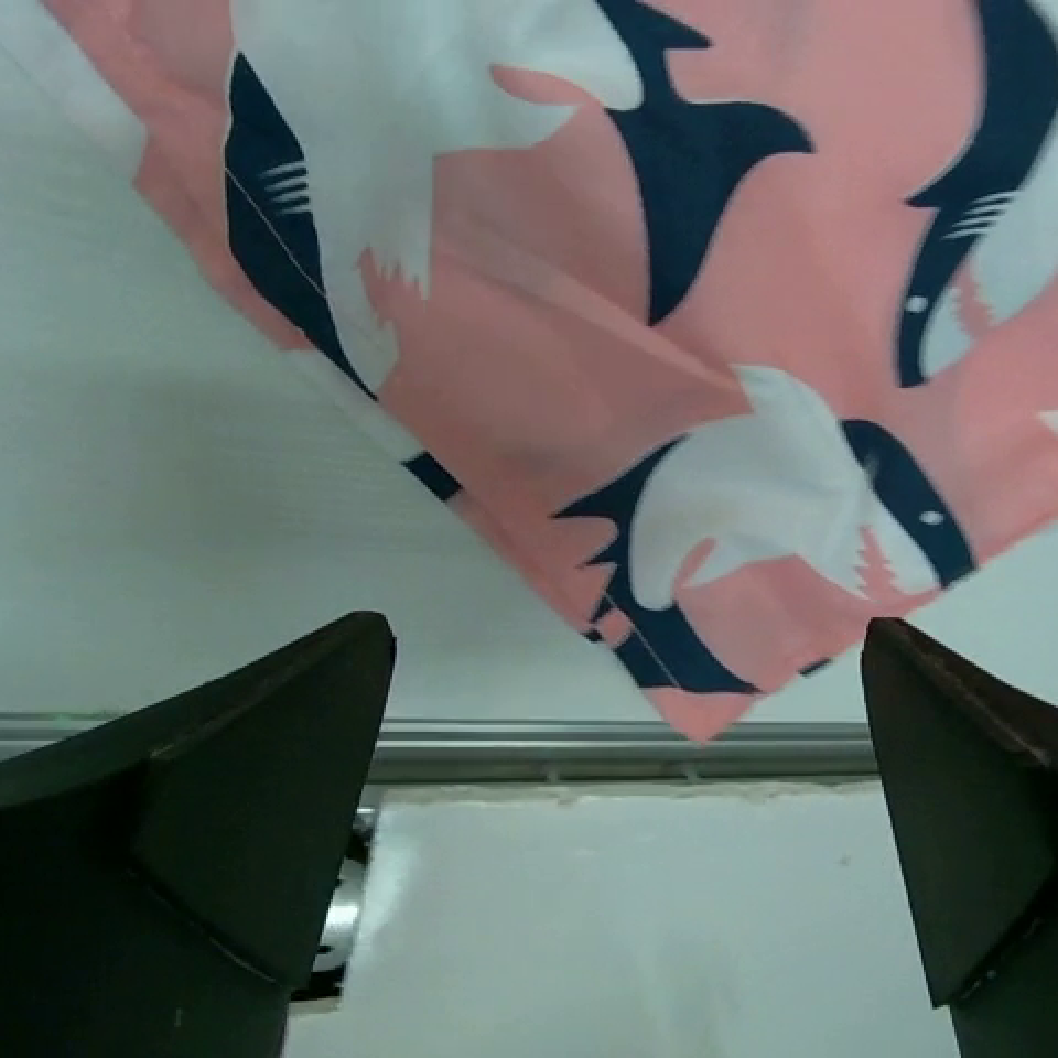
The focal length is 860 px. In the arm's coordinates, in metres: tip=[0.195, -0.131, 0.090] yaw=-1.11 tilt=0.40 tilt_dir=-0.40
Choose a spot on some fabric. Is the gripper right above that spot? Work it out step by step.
Fabric: at (765, 309)
Where the gripper would land: (546, 441)
Offset right in the picture: about 0.052 m
Offset up in the picture: about 0.028 m
Picture right, in the arm's axes = (cos(yaw), sin(yaw)) = (cos(-1.11), sin(-1.11)) = (0.445, -0.896)
Picture up, in the arm's axes = (-sin(yaw), cos(yaw)) = (0.896, 0.445)
Move = offset right * picture right + offset up * picture up = 0.052 * (0.445, -0.896) + 0.028 * (0.896, 0.445) = (0.048, -0.034) m
New position = tip + move = (0.195, -0.131) + (0.048, -0.034) = (0.243, -0.165) m
Distance to move = sqrt(0.048^2 + (-0.034)^2) = 0.059 m
Lined up (within 0.02 m)? 0.059 >= 0.02, so no
